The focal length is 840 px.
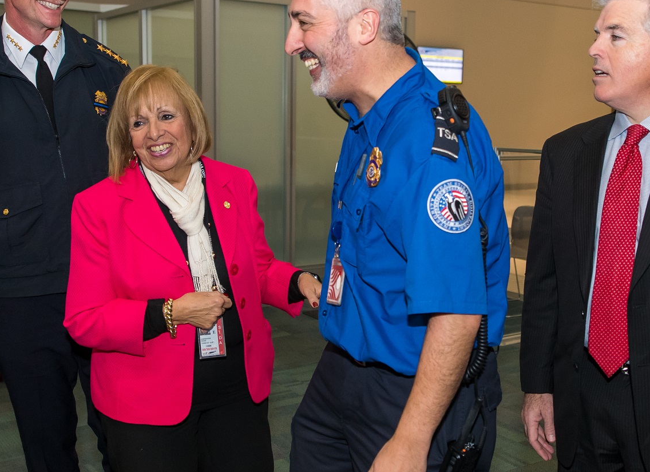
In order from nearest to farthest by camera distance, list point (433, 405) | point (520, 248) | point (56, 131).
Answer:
point (433, 405) < point (56, 131) < point (520, 248)

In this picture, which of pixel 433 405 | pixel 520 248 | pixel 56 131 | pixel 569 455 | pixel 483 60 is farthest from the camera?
pixel 483 60

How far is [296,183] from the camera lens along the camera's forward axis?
663cm

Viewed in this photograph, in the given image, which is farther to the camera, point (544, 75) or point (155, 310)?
point (544, 75)

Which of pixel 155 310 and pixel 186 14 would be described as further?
pixel 186 14

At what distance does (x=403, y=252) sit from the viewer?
56.9 inches

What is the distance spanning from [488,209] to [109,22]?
6609 millimetres

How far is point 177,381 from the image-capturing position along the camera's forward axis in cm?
182

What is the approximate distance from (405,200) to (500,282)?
0.34 metres

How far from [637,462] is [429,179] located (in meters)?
0.70

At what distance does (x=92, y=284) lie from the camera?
5.98 ft

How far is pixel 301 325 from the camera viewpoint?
558cm

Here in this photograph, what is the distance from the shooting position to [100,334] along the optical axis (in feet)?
5.77

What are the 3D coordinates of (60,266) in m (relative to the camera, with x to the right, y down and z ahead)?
(-0.65, 0.08, 2.10)

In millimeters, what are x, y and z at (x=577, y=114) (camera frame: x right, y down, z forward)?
(4367, -2108, 14453)

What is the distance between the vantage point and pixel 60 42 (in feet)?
7.17

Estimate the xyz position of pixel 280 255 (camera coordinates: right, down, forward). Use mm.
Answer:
(-351, 156, 6658)

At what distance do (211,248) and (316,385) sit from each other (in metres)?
0.39

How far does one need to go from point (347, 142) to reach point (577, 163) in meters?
0.48

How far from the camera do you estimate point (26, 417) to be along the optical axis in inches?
85.3

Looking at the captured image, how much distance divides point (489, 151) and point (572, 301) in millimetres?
372

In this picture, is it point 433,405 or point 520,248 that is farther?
point 520,248

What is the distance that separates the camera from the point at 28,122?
209 cm
